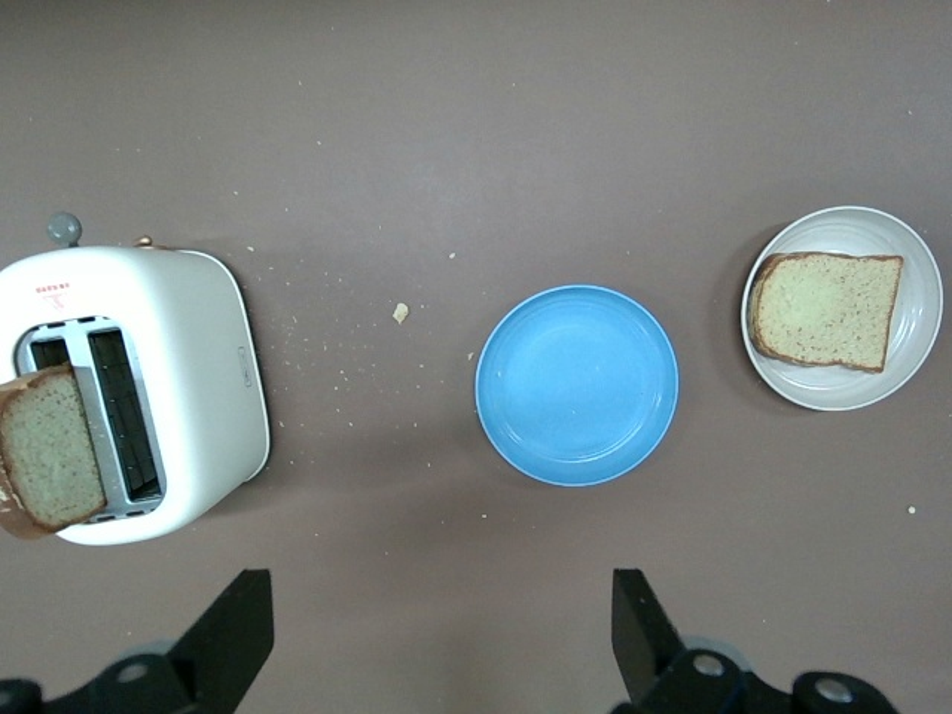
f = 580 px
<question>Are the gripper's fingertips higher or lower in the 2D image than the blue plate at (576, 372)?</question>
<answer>lower</answer>
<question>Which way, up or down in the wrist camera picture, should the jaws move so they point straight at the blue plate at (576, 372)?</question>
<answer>up</answer>
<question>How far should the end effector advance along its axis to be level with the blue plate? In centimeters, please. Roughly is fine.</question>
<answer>approximately 42 cm</answer>
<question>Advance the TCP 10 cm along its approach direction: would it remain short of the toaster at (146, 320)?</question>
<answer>yes</answer>
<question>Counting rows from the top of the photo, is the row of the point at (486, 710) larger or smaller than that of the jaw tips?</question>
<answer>larger</answer>
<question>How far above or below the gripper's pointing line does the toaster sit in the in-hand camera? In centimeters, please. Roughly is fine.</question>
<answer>7 cm up</answer>
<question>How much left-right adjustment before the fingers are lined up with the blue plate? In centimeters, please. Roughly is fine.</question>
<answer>11 cm to the right</answer>
